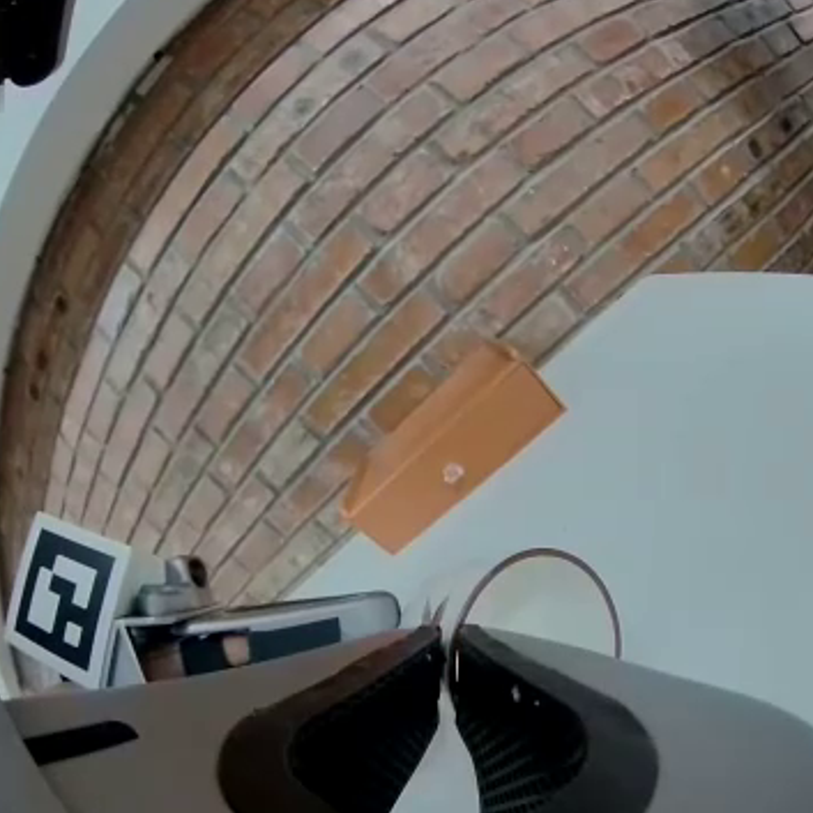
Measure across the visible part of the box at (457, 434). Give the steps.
Physical size: about 23.9 cm
Opposite edges: (354, 525), (533, 368)
Apparent size = sqrt((533 - 354)^2 + (525 - 368)^2) = 238 px
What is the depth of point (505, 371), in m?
0.301
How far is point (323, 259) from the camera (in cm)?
37.7
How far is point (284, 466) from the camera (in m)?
0.491
